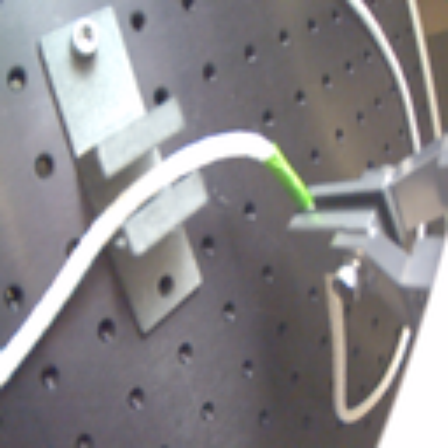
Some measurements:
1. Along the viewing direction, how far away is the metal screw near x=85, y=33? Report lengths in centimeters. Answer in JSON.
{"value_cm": 11.6}
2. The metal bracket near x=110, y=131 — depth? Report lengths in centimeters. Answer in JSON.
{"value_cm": 12.2}
